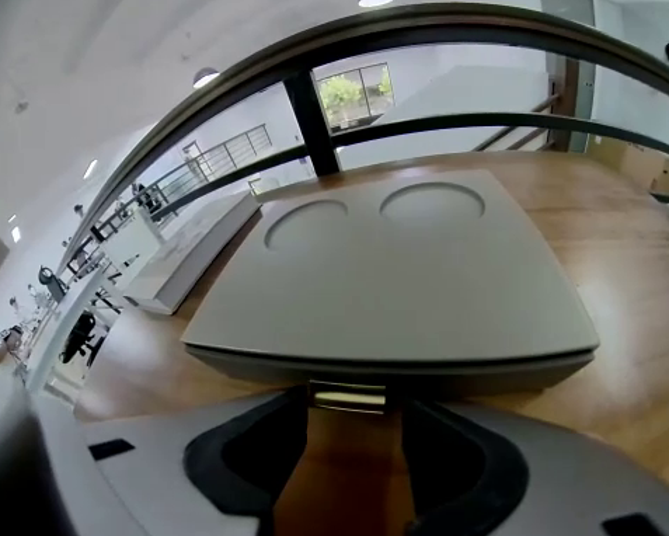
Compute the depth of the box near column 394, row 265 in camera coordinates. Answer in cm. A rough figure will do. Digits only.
12

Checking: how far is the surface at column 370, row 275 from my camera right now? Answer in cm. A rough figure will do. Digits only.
12

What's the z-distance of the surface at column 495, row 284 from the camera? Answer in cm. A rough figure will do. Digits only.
9

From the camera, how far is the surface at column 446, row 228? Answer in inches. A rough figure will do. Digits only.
5

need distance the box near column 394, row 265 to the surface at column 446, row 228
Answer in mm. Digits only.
48

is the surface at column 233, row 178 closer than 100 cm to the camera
yes

